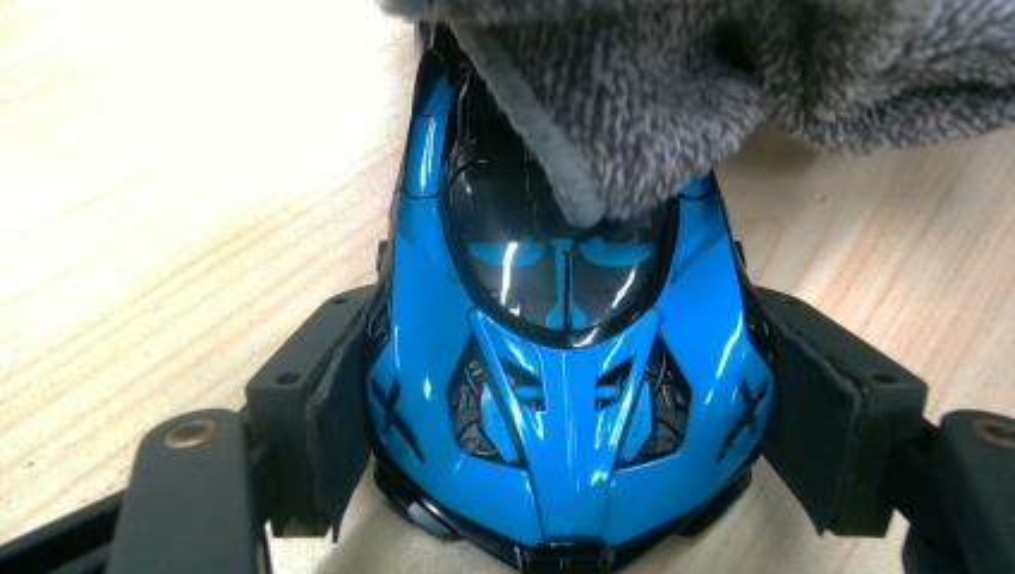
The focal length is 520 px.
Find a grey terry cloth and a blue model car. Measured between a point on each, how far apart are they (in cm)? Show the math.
Grey terry cloth: pixel (635, 84), depth ≈ 8.6 cm
Blue model car: pixel (573, 383), depth ≈ 7.1 cm
Difference in the image plane ≈ 4.8 cm
Depth difference = 8.6 - 7.1 = 1.5 cm
Straight-line distance = sqrt(difference in the image plane^2 + depth difference^2) = sqrt(4.8^2 + 1.5^2) = 5.0 cm
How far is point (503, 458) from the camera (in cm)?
7.2
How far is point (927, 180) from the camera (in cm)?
13.7
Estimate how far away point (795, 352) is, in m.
0.07
